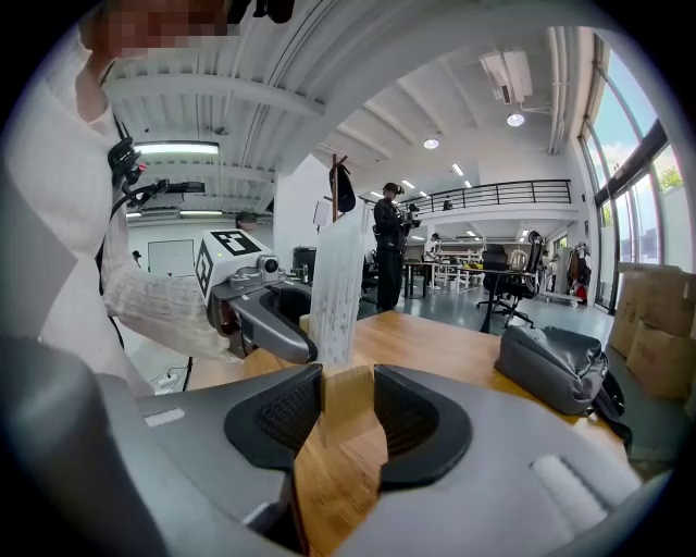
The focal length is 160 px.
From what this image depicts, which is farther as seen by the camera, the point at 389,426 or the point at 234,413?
the point at 389,426

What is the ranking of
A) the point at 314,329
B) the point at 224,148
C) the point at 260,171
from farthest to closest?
the point at 260,171 → the point at 224,148 → the point at 314,329

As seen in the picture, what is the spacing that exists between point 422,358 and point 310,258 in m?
2.85

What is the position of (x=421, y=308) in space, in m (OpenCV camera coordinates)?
(1.235, 0.440, 2.623)

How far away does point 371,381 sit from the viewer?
10.1 cm

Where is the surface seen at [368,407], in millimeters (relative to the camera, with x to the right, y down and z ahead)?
(14, 89, 100)

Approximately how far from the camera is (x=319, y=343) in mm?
121

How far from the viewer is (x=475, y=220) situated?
4.50 metres

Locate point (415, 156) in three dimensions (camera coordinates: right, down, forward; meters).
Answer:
(2.283, -4.255, 4.510)

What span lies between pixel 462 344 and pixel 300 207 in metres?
3.27

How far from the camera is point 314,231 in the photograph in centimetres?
331.4

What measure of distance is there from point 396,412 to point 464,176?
6.96 m

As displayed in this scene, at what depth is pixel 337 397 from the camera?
0.309ft

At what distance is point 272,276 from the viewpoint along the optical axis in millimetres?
195

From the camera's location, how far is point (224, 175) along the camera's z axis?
225.4cm

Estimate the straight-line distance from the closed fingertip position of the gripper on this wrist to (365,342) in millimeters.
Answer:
542

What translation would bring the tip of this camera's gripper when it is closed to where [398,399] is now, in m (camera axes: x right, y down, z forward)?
(0.034, 0.010, -0.031)

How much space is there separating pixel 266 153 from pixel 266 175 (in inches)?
23.21

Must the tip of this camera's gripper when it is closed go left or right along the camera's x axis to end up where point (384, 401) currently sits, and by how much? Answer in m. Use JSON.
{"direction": "right", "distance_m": 0.029}

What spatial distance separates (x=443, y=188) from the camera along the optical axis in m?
5.15

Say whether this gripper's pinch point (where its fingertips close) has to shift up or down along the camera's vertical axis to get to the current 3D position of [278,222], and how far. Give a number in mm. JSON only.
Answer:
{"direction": "up", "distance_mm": 1126}

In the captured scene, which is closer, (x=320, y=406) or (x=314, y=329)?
(x=320, y=406)

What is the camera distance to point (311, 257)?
10.065 feet

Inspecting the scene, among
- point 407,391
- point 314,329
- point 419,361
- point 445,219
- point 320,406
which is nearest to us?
point 407,391

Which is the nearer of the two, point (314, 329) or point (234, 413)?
point (234, 413)

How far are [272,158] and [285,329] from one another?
130.61 inches

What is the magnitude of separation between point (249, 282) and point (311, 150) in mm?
2526
